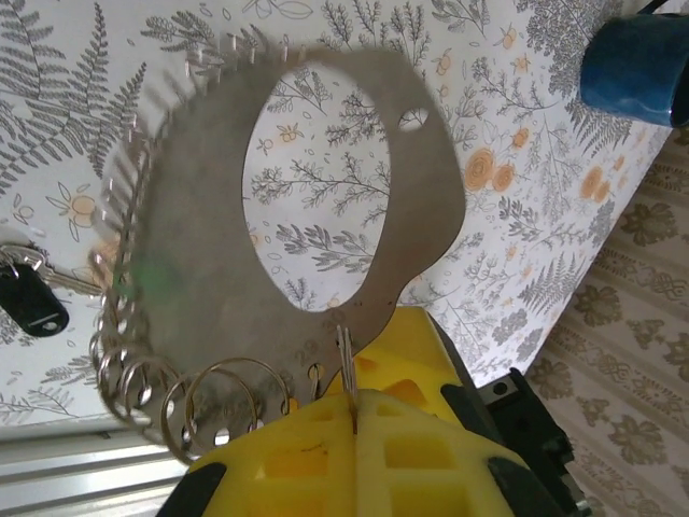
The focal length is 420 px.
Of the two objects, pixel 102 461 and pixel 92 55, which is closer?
pixel 92 55

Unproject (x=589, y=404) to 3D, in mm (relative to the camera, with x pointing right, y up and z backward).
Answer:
(366, -220, -629)

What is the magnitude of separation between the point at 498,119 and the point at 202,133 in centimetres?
25.2

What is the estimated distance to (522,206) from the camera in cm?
44.2

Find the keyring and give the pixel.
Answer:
[195,248]

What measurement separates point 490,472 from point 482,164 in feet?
1.15

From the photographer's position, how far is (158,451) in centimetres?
31.8

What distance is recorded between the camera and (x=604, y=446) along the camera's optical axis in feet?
1.99

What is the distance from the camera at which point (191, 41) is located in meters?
0.21

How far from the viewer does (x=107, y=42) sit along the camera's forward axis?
19.0cm

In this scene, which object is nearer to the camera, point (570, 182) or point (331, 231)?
point (331, 231)

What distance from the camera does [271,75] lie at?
0.782ft

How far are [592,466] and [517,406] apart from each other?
597mm

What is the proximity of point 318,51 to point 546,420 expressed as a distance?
8.81 inches

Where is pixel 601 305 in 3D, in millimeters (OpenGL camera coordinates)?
(389, -71, -639)

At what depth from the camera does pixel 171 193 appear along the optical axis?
9.14 inches

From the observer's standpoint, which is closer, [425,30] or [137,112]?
[137,112]

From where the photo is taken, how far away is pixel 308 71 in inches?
9.82
